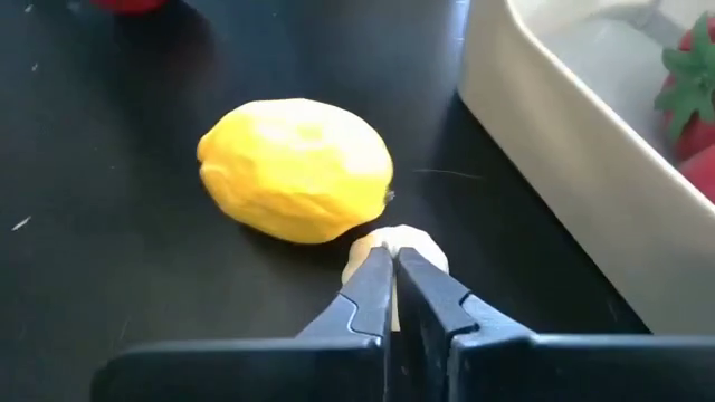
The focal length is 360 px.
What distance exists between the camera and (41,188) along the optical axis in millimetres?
155

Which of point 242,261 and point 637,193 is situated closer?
point 637,193

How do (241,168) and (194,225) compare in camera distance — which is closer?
(241,168)

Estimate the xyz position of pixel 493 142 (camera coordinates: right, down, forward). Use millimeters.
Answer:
(61, -28, 172)

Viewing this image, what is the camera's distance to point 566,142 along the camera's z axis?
126 mm

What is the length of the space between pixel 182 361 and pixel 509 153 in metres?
0.157

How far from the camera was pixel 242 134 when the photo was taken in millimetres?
116

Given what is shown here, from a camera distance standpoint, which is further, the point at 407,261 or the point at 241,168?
the point at 241,168

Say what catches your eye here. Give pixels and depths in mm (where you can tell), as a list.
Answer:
- yellow lemon (296, 183): 109 mm
- white garlic bulb (415, 242)

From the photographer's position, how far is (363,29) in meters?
0.209

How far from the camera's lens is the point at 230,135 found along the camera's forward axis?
0.118 metres

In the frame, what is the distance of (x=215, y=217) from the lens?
15.0 cm

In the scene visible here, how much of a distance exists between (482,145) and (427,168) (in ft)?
0.098

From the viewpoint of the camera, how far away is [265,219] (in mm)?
118

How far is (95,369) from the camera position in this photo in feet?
0.398

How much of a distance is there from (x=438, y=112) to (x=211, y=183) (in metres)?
0.112

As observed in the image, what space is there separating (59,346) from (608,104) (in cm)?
25.1

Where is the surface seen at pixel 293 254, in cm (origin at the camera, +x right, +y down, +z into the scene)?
(-2.8, 2.0, 14.2)
